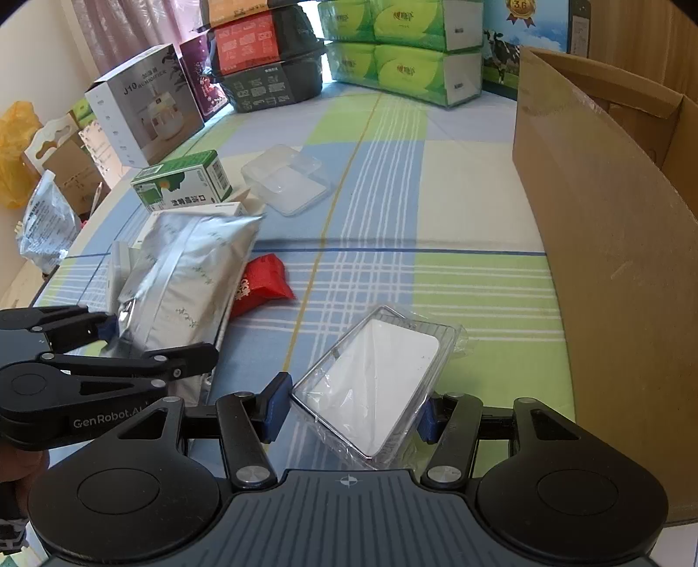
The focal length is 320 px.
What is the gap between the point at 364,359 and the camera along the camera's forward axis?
0.137 meters

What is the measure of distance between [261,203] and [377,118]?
0.206 metres

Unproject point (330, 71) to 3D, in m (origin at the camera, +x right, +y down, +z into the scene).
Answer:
(-0.031, -0.422, 0.493)

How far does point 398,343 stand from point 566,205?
0.478 feet

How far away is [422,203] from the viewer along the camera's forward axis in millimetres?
272

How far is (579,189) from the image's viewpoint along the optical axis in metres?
0.146

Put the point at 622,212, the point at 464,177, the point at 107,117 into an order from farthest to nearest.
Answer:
the point at 107,117 > the point at 464,177 > the point at 622,212

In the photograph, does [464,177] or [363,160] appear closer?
[464,177]

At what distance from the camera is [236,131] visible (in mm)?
445

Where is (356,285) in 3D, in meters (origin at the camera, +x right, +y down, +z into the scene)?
(0.006, -0.011, 0.232)

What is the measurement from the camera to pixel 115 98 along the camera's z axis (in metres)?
0.319

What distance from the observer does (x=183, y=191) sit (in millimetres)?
308

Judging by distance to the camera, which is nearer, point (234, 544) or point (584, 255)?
point (234, 544)

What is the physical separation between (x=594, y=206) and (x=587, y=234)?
0.059 ft

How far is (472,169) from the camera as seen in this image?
291 mm

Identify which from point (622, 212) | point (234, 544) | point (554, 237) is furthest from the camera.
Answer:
point (554, 237)

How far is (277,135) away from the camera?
1.320 feet

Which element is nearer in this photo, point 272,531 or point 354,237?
point 272,531

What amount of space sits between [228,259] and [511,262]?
20.1 centimetres

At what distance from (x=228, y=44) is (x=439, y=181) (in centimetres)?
40.5

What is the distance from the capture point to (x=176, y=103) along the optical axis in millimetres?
416

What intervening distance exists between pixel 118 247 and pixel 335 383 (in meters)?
0.229

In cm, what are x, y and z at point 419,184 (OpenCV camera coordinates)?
(6.7, -10.9, 28.7)
